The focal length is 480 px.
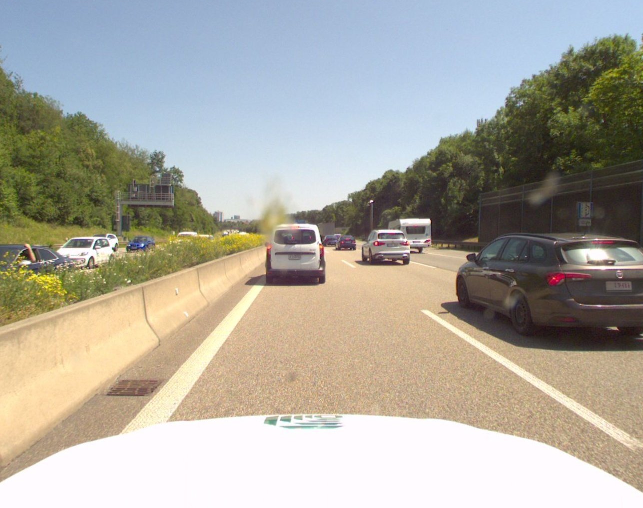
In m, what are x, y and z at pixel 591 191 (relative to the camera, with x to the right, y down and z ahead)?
(14.41, -3.35, 26.70)

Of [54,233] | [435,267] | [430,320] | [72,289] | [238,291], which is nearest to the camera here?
[72,289]

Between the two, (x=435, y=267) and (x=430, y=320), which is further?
(x=435, y=267)

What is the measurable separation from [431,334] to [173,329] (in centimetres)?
386

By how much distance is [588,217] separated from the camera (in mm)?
26294

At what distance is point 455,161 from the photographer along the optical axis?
74906mm

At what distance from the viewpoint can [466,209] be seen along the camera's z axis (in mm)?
65631

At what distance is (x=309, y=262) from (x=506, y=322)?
6.57 metres

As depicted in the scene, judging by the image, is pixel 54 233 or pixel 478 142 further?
pixel 478 142

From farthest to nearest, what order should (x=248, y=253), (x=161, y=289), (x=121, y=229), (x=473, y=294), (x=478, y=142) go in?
(x=121, y=229), (x=478, y=142), (x=248, y=253), (x=473, y=294), (x=161, y=289)

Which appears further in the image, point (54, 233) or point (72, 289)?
point (54, 233)

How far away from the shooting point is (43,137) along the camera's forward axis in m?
60.4

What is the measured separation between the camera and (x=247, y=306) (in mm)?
10071

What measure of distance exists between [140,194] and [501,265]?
228 ft

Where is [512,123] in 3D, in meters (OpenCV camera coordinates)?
(17.19, -11.76, 44.48)

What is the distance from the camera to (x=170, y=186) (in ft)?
234

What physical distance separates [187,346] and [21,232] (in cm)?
4998

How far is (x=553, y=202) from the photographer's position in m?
30.7

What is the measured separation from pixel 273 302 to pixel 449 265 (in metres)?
13.2

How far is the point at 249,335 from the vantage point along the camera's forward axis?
7.35 metres

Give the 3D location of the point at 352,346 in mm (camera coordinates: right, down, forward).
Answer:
(388, 1201, 6527)

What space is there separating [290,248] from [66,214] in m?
59.5

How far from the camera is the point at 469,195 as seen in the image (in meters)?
64.3
